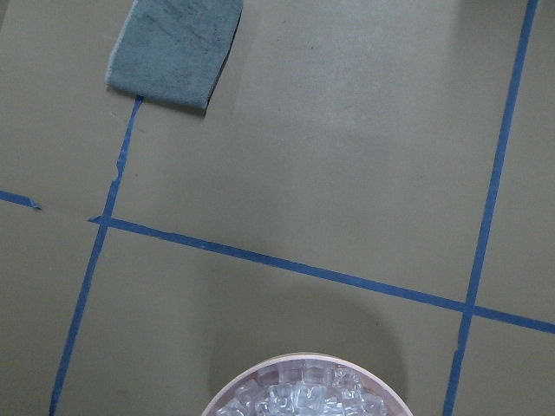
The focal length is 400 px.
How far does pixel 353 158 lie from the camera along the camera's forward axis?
441mm

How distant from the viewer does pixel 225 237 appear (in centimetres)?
43.8

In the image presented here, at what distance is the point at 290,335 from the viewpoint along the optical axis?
1.397 ft

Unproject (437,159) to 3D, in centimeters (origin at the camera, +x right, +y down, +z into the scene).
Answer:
(17.3, -5.2, 43.7)

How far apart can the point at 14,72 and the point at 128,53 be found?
141mm

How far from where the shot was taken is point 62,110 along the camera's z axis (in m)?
0.457

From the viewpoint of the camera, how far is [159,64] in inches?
17.50

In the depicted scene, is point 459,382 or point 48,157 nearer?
point 459,382

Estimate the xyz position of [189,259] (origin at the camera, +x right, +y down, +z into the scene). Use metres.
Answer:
(-0.097, 0.058, 0.437)

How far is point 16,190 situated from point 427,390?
1.636 ft

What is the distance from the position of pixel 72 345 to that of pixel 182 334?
121 millimetres

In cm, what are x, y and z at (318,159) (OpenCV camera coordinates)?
(4.4, -5.2, 44.2)

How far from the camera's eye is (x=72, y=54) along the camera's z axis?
462 mm

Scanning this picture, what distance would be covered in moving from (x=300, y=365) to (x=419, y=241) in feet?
0.595

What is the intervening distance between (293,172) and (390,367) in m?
0.230

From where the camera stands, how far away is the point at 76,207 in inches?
17.57

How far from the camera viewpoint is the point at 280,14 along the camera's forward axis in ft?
1.502

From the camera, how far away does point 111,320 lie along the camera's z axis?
1.423 ft

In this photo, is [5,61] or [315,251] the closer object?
[315,251]

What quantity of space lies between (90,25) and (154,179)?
19.9 centimetres
